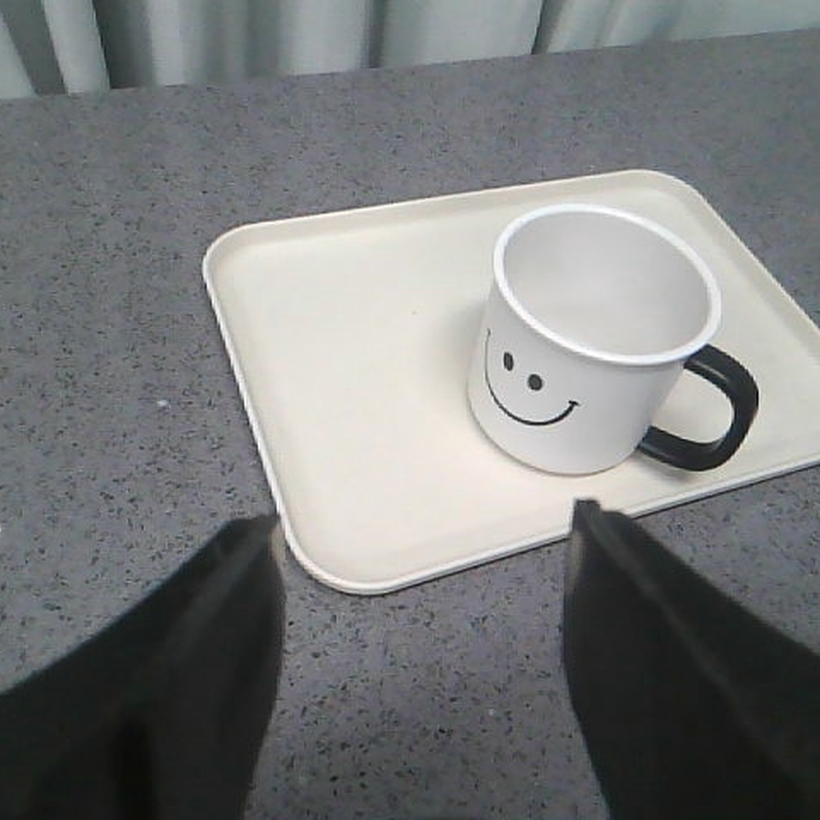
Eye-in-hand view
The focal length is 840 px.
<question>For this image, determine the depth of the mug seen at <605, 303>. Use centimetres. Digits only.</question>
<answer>39.4</answer>
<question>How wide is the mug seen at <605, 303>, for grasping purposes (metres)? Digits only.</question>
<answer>0.092</answer>
